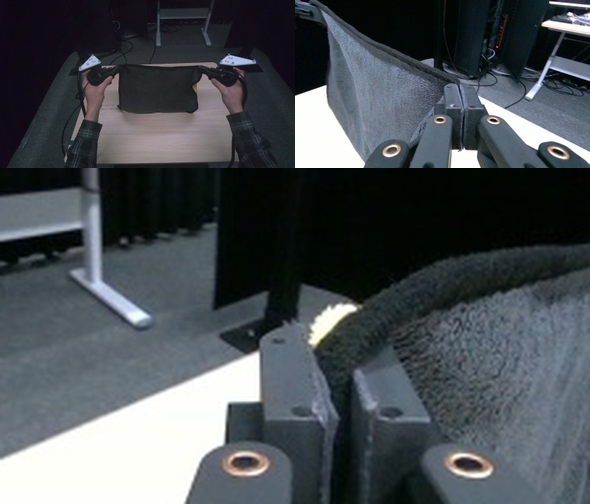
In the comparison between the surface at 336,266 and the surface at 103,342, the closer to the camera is the surface at 336,266.
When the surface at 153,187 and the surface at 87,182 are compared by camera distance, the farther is the surface at 153,187.
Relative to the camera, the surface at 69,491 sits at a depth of 1.4 feet.
